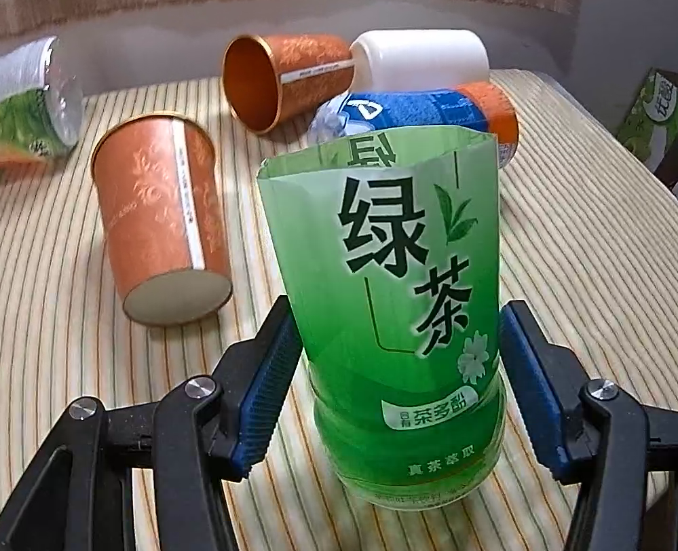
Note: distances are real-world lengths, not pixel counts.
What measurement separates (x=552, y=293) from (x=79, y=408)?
0.239 m

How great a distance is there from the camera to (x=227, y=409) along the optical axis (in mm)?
82

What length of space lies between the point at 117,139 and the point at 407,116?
154mm

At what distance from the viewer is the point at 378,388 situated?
102mm

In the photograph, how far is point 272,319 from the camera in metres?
0.112

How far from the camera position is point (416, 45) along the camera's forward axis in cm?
26.5

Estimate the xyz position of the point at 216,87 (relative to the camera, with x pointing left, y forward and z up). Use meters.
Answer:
(0.111, 0.325, 0.156)

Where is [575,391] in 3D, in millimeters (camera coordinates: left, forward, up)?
(-48, 76, -27)

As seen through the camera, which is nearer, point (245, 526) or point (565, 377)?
point (565, 377)

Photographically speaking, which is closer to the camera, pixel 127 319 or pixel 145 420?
pixel 145 420

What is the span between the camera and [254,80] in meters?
0.289

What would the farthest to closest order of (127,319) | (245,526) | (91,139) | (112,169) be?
(91,139) > (127,319) > (112,169) > (245,526)

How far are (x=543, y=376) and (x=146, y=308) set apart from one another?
0.158 meters

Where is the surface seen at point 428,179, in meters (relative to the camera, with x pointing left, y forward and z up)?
(-0.017, 0.079, 0.019)

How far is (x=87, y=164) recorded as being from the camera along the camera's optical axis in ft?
0.841

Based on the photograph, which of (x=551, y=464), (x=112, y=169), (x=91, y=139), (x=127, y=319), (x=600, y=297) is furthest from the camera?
(x=91, y=139)

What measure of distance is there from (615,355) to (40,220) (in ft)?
1.197

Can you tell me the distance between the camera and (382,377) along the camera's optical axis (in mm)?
100

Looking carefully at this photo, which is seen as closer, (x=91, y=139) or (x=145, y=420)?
(x=145, y=420)

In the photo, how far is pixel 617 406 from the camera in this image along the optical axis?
0.068 meters

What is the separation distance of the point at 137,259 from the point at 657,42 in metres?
0.800

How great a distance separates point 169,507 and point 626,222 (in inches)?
13.33

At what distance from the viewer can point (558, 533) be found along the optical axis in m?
0.147
